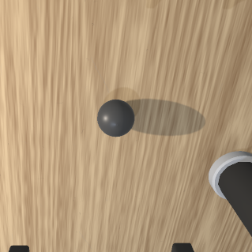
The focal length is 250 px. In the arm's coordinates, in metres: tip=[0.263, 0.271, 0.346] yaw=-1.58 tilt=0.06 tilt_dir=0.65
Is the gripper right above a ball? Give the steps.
Ball: pixel (115, 117)
Going straight down, the gripper lands at: (103, 106)
Gap right in the picture: about 0.017 m
Gap up in the picture: about -0.011 m
Picture right, in the arm's axes = (cos(yaw), sin(yaw)) = (cos(-1.58), sin(-1.58)) = (-0.009, -1.000)
Picture up, in the arm's axes = (-sin(yaw), cos(yaw)) = (1.000, -0.009)
Move = gap right * picture right + gap up * picture up = 0.017 * (-0.009, -1.000) + (-0.011) * (1.000, -0.009) = (-0.011, -0.017) m
Goal = tip + move = (0.263, 0.271) + (-0.011, -0.017) = (0.252, 0.254) m
Distance to move = sqrt((-0.011)^2 + (-0.017)^2) = 0.02025 m
Lined up (within 0.02 m)? 0.02025 >= 0.02, so no
